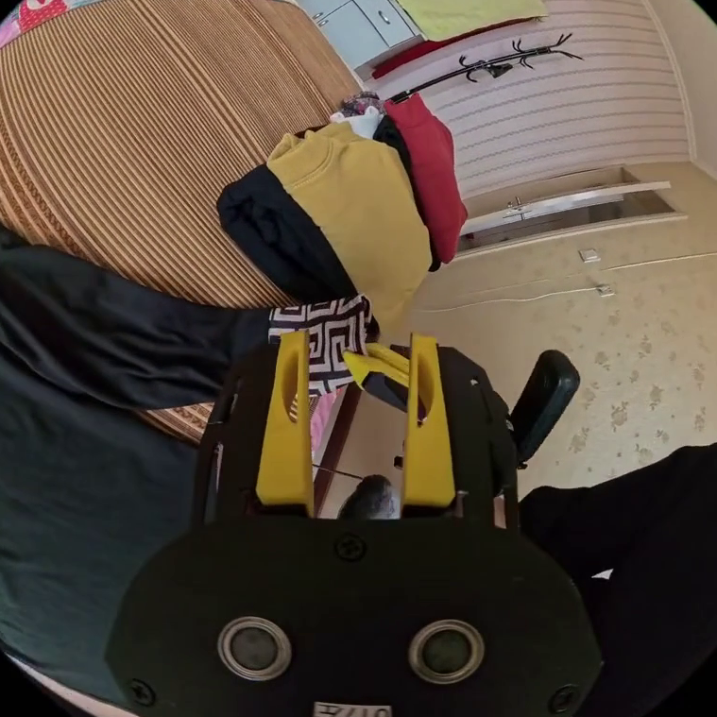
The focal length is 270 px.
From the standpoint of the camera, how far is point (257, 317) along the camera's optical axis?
346 millimetres

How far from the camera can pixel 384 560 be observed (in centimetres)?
4.7

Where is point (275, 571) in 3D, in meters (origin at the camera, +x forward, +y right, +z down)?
(0.044, -0.017, 0.045)

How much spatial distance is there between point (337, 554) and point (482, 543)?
1.25 inches

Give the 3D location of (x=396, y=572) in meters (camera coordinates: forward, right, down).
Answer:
(0.045, 0.007, 0.044)

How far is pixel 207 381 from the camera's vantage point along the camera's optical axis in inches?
12.00

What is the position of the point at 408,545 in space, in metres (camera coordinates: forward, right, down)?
(0.049, 0.010, 0.040)

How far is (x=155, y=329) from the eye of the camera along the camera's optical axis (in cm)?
26.3

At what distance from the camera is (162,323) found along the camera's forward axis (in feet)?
0.879

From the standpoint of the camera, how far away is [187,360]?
29.4cm

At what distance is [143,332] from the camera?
0.831 ft

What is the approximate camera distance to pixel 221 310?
12.65 inches

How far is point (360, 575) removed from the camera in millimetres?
44
